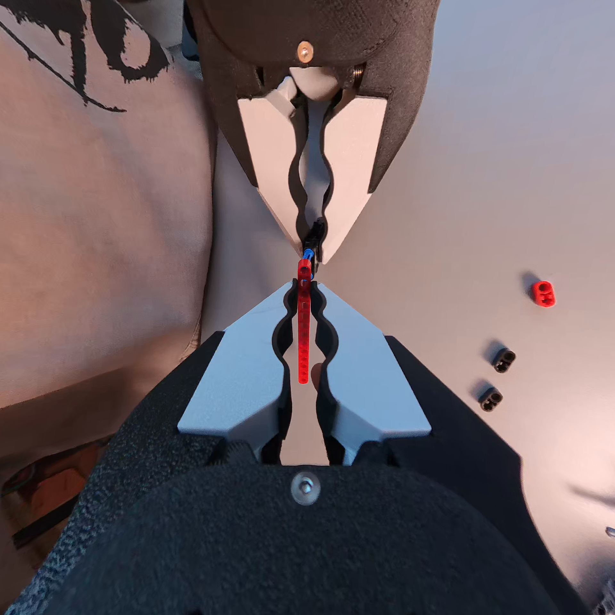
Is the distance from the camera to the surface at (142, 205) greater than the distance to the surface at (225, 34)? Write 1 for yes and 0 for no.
1
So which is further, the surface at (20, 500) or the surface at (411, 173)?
surface at (20, 500)
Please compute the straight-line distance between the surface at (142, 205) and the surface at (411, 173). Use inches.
8.3
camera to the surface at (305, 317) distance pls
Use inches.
5.9
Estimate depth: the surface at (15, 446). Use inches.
7.9
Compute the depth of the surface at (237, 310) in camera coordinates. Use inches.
10.1
